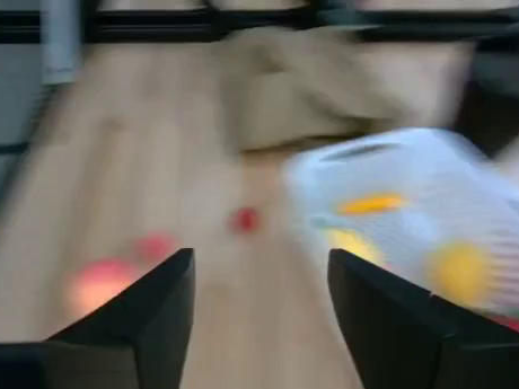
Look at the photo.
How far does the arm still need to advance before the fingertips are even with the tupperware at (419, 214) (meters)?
0.233 meters.
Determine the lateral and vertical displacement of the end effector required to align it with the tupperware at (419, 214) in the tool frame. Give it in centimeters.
Right 16.7 centimeters, then down 8.1 centimeters.
